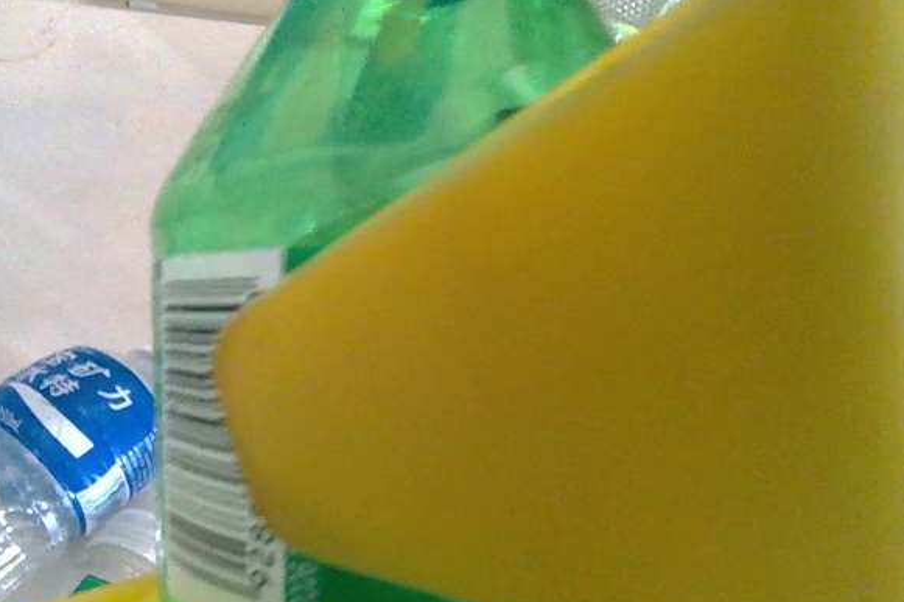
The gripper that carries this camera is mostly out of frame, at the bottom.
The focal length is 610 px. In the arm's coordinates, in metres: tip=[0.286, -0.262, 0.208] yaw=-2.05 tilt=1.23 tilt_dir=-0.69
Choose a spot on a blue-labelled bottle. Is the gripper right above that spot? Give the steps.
Blue-labelled bottle: at (52, 439)
Where the gripper would land: below the picture
Offset right in the picture ≈ -0.073 m
Offset up in the picture ≈ 0.082 m
Picture right, in the arm's axes = (cos(yaw), sin(yaw)) = (cos(-2.05), sin(-2.05)) = (-0.461, -0.887)
Picture up, in the arm's axes = (-sin(yaw), cos(yaw)) = (0.887, -0.461)
Move = offset right · picture right + offset up · picture up = -0.073 · (-0.461, -0.887) + 0.082 · (0.887, -0.461) = (0.106, 0.027) m
New position = tip + move = (0.286, -0.262) + (0.106, 0.027) = (0.392, -0.235) m
Distance to move = √(0.106² + 0.027²) = 0.109 m
Lined up (within 0.02 m)? 0.109 ≥ 0.02, so no
